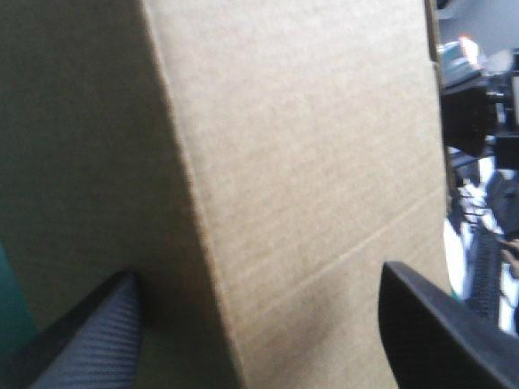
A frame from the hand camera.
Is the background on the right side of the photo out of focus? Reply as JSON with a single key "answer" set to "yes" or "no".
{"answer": "yes"}
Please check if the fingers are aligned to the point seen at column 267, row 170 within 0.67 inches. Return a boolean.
False
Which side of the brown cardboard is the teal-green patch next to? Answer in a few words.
The left side
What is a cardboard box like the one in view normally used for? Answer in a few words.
Packing, storing or shipping things
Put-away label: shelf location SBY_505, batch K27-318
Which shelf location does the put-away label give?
The label gives shelf location SBY_505.
